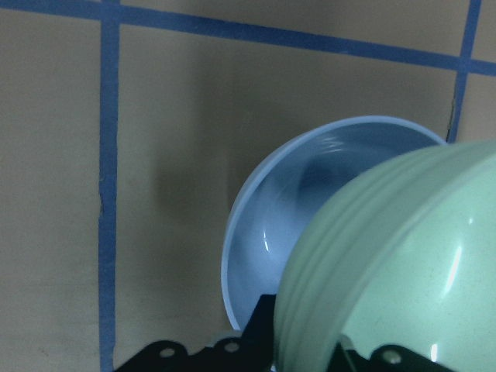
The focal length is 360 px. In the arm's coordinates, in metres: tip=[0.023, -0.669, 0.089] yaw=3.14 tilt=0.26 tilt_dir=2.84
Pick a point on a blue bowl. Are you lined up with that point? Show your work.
Blue bowl: at (272, 232)
Spot straight below the gripper: (246, 264)
Offset right in the picture ~ 0.021 m
Offset up in the picture ~ 0.014 m
Picture right, in the arm's axes = (cos(yaw), sin(yaw)) = (cos(3.14), sin(3.14)) = (-1.000, 0.002)
Picture up, in the arm's axes = (-sin(yaw), cos(yaw)) = (-0.002, -1.000)
Move = offset right * picture right + offset up * picture up = 0.021 * (-1.000, 0.002) + 0.014 * (-0.002, -1.000) = (-0.021, -0.014) m
New position = tip + move = (0.023, -0.669) + (-0.021, -0.014) = (0.002, -0.683) m
Length of the move = sqrt((-0.021)**2 + (-0.014)**2) = 0.025 m
Lined up (within 0.02 m)? 0.025 >= 0.02, so no
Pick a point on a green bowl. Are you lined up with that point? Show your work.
Green bowl: at (402, 264)
Spot straight below the gripper: (246, 264)
Offset right in the picture ~ 0.064 m
Offset up in the picture ~ 0.017 m
Picture right, in the arm's axes = (cos(yaw), sin(yaw)) = (cos(3.14), sin(3.14)) = (-1.000, 0.002)
Picture up, in the arm's axes = (-sin(yaw), cos(yaw)) = (-0.002, -1.000)
Move = offset right * picture right + offset up * picture up = 0.064 * (-1.000, 0.002) + 0.017 * (-0.002, -1.000) = (-0.064, -0.017) m
New position = tip + move = (0.023, -0.669) + (-0.064, -0.017) = (-0.041, -0.686) m
Length of the move = sqrt((-0.064)**2 + (-0.017)**2) = 0.066 m
Lined up (within 0.02 m)? 0.066 >= 0.02, so no
